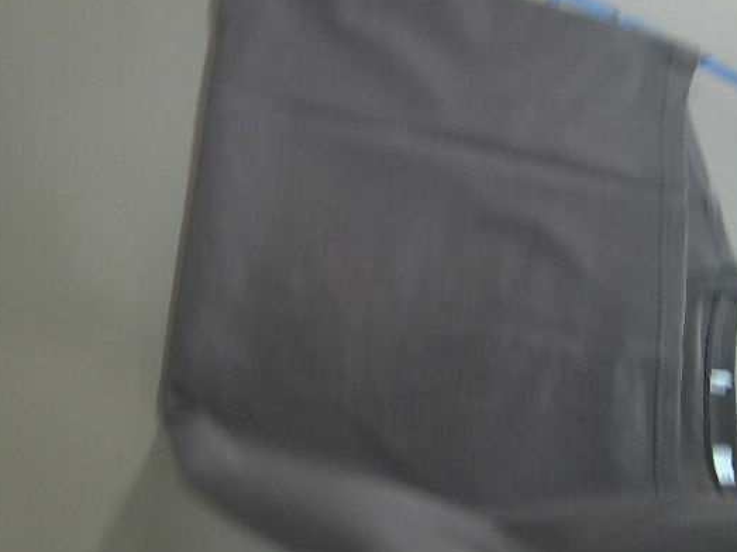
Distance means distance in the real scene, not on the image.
The spot at x=403, y=302 and the spot at x=515, y=24 are 19.5 cm apart.
The spot at x=143, y=37 has a depth from the camera of 33.9 cm.
From the lens, the spot at x=515, y=24 is about 41.7 cm away.
The camera is separated from the spot at x=641, y=380 by 42.0 cm.
